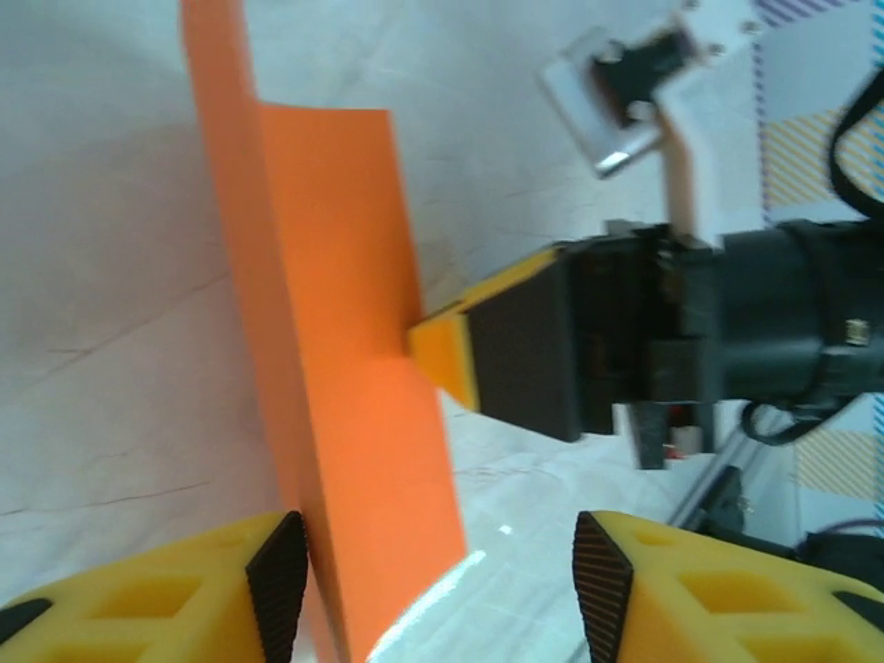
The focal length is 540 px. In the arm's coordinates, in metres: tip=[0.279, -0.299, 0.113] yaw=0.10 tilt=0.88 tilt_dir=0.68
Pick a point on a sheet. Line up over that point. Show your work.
Sheet: pixel (332, 346)
Where the gripper would land: (207, 450)
Offset right in the picture ≈ 0.039 m
Offset up in the picture ≈ 0.030 m
Picture right, in the arm's axes = (cos(yaw), sin(yaw)) = (cos(0.10), sin(0.10)) = (0.995, 0.100)
Picture up, in the arm's axes = (-sin(yaw), cos(yaw)) = (-0.100, 0.995)
Move = offset right * picture right + offset up * picture up = 0.039 * (0.995, 0.100) + 0.030 * (-0.100, 0.995) = (0.036, 0.034) m
New position = tip + move = (0.279, -0.299) + (0.036, 0.034) = (0.315, -0.265) m
Length of the move = sqrt(0.036^2 + 0.034^2) = 0.050 m
Lined up before the move (within 0.02 m)? 0.050 >= 0.02, so no
